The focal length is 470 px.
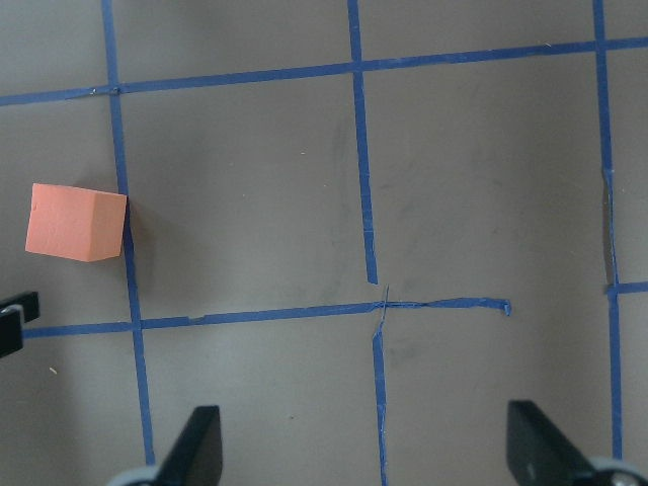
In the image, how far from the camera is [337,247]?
465mm

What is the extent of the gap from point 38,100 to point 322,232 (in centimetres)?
31.0

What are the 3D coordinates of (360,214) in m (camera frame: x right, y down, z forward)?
(0.035, -0.030, 0.462)

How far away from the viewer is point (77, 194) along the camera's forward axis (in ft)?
1.34

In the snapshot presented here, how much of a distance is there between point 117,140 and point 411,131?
289 mm

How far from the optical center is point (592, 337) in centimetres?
46.5

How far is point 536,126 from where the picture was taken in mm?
451

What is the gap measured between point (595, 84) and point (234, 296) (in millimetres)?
406

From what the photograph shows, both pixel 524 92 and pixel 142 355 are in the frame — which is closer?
pixel 524 92

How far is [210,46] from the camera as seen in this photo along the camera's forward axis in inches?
17.89

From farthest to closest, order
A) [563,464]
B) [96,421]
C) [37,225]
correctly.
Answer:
[96,421] > [37,225] > [563,464]

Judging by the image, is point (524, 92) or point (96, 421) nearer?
point (524, 92)

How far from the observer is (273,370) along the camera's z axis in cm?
47.6

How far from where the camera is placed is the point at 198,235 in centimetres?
46.9

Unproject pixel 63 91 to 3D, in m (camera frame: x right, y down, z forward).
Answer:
(-0.258, -0.151, 0.462)

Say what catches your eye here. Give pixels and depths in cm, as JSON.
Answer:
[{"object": "orange block", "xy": [76, 222], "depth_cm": 41.1}]

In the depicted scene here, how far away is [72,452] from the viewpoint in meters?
0.49

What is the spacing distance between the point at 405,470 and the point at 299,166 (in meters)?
0.33
